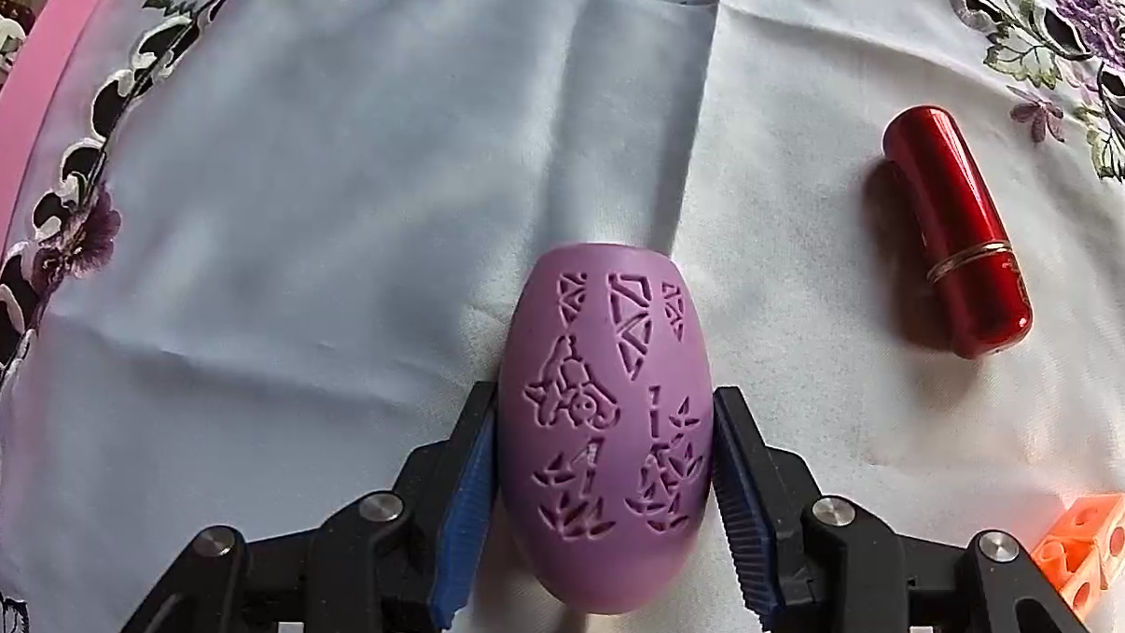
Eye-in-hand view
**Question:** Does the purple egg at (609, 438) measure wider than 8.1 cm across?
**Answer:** Nope

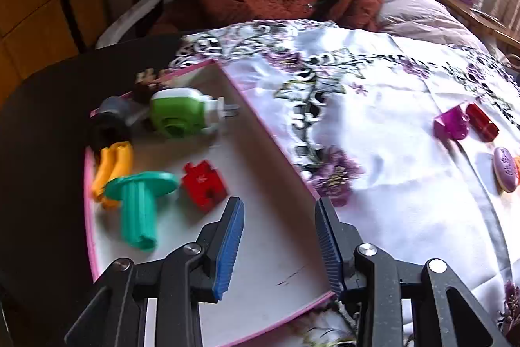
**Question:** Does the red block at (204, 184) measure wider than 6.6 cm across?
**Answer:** Nope

